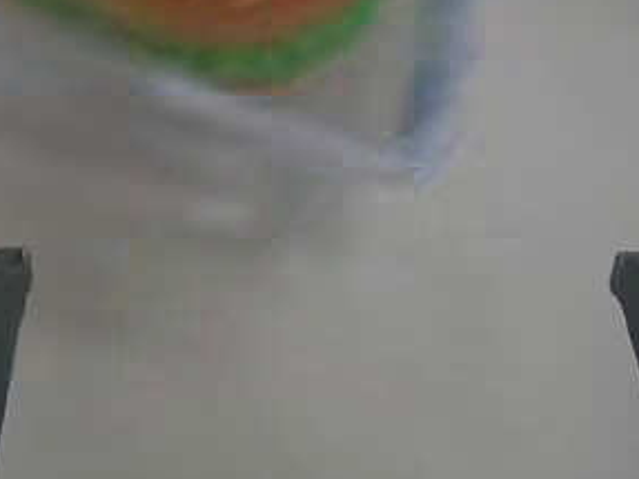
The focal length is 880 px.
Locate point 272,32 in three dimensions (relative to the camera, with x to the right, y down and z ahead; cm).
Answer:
(-1.0, -4.3, 17.9)

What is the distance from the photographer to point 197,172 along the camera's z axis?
0.195m

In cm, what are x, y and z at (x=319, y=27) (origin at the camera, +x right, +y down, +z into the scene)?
(0.0, -4.4, 18.2)

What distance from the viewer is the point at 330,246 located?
0.654ft

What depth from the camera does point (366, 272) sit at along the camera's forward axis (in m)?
0.200

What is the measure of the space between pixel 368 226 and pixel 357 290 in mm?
16

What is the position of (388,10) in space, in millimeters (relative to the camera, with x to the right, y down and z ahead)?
(17, -59, 223)

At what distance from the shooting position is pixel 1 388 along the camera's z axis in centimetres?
9.2

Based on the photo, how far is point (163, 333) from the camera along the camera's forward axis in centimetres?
18.0

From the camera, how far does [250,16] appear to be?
6.90 inches

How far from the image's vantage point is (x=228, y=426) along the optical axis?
0.582 ft

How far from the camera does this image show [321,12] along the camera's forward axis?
0.180 metres

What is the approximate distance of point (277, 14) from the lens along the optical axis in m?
0.176
